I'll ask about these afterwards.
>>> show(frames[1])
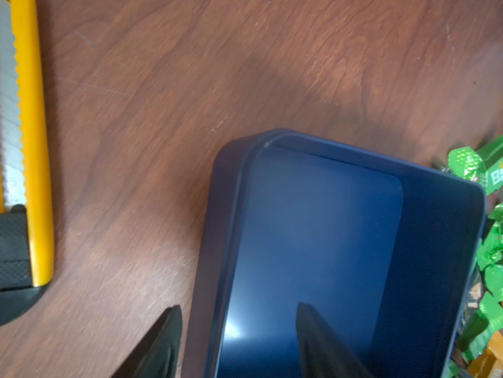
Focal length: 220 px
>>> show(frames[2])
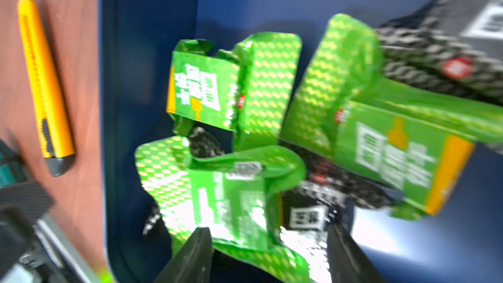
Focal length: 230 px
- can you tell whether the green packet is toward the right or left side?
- right
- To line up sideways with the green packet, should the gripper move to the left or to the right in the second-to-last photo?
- right
